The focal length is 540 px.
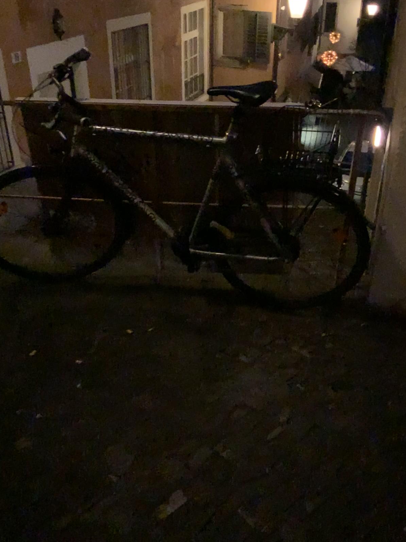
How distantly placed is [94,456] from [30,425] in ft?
0.95

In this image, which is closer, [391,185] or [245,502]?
[245,502]

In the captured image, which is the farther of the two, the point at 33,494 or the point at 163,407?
the point at 163,407

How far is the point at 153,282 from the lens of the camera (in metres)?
2.79

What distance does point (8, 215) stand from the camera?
2.55 m

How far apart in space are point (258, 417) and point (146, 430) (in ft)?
1.34

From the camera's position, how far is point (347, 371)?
2188mm

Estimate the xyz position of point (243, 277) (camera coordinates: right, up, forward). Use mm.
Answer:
(212, -32, 2829)

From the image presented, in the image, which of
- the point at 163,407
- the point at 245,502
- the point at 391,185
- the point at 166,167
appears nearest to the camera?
the point at 245,502

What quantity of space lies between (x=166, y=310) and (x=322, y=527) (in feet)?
4.13

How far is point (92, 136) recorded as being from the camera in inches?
98.3

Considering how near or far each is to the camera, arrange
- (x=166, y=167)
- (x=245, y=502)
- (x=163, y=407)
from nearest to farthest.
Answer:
(x=245, y=502) < (x=163, y=407) < (x=166, y=167)

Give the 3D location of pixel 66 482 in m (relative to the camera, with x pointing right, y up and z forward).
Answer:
(-0.43, -0.67, 1.75)

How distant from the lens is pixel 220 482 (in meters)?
1.74

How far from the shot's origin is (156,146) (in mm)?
2435

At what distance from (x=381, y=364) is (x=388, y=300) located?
1.19ft

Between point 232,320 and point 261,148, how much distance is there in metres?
0.80

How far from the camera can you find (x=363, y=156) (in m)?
3.55

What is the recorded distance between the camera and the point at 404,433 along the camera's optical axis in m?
1.89

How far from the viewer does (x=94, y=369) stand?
7.28 feet

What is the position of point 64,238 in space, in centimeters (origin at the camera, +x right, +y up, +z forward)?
(-70, 16, 275)

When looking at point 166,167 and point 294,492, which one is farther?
point 166,167

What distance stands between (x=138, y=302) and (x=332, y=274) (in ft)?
3.20
